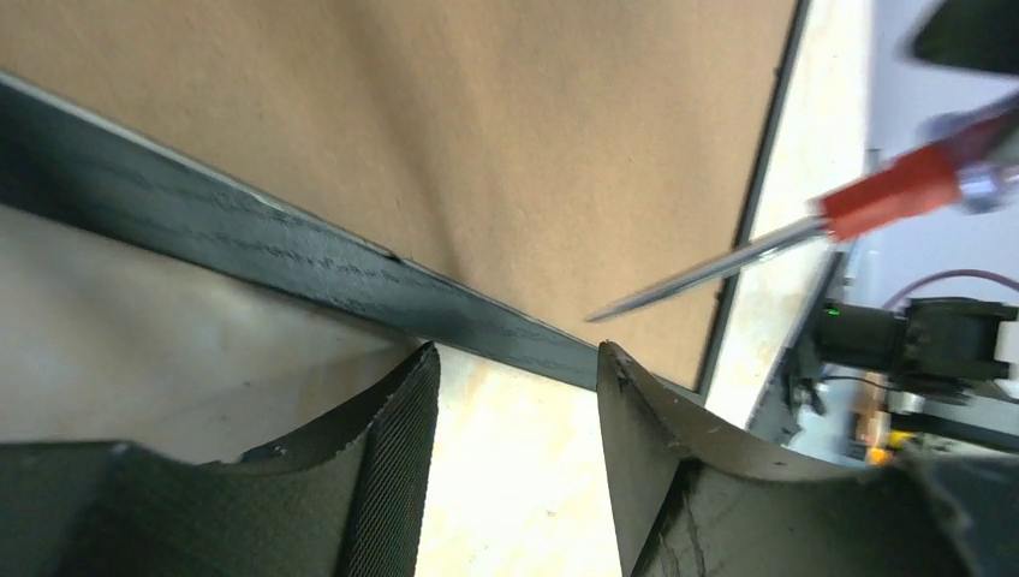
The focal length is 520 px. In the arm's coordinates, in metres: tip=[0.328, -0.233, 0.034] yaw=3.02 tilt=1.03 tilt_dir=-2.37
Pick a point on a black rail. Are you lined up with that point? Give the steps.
Black rail: pixel (301, 257)
Where the gripper would land if it went straight down: (476, 345)
Offset right in the picture ≈ -0.055 m
Offset up in the picture ≈ 0.031 m
Picture right, in the arm's axes = (cos(yaw), sin(yaw)) = (cos(3.02), sin(3.02)) = (-0.993, 0.121)
Picture up, in the arm's axes = (-sin(yaw), cos(yaw)) = (-0.121, -0.993)
Move = offset right × picture right + offset up × picture up = -0.055 × (-0.993, 0.121) + 0.031 × (-0.121, -0.993) = (0.051, -0.037) m
New position = tip + move = (0.328, -0.233) + (0.051, -0.037) = (0.379, -0.270) m
Distance to move = √(0.051² + (-0.037)²) = 0.063 m
Lined up (within 0.02 m)? 0.063 ≥ 0.02, so no
